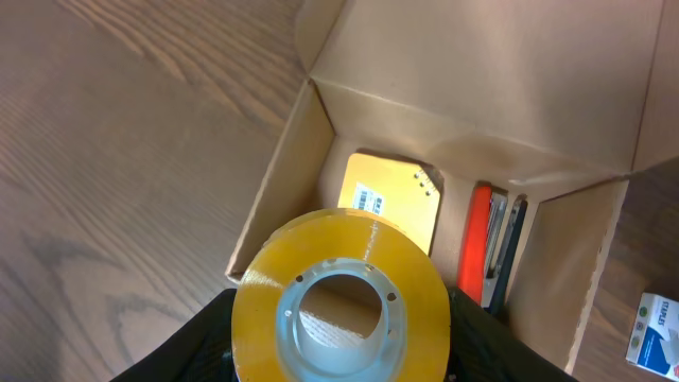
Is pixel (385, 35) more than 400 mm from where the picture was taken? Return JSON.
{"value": false}
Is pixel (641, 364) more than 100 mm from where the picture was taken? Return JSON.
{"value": true}
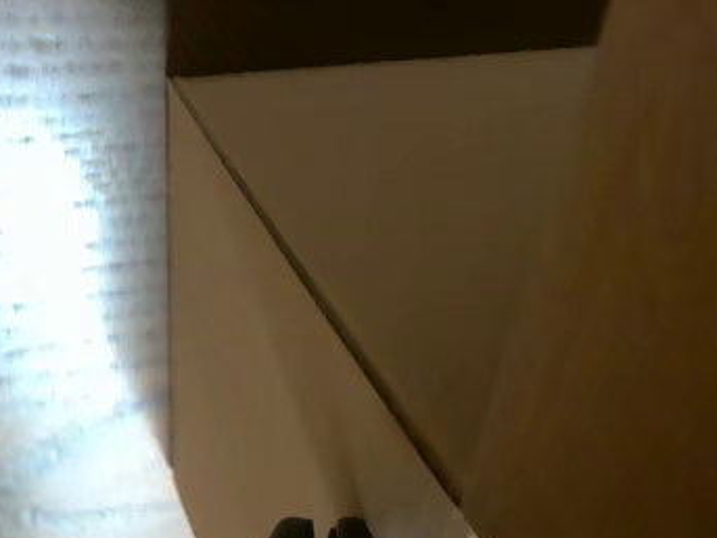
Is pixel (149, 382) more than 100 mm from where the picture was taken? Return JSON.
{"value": true}
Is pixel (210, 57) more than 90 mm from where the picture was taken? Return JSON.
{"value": true}
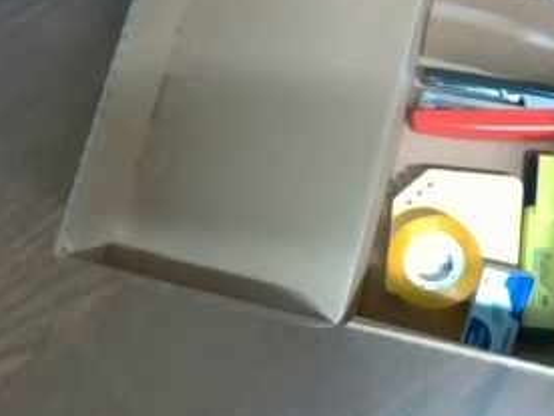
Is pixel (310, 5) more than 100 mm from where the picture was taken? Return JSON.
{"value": true}
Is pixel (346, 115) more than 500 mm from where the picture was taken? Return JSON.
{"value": false}
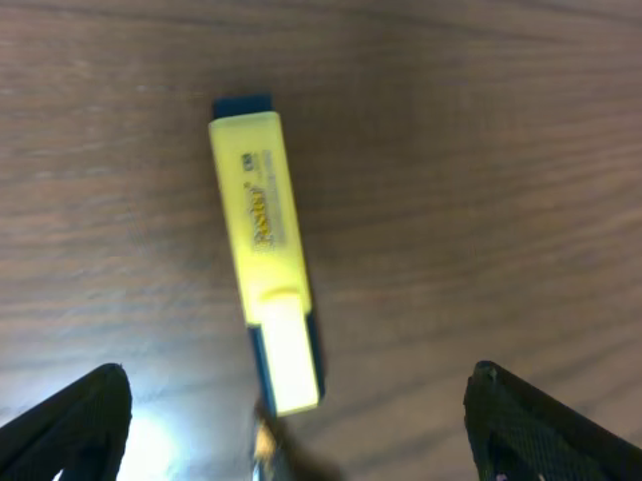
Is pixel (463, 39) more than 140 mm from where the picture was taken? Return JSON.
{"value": true}
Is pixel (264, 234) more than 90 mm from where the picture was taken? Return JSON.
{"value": true}
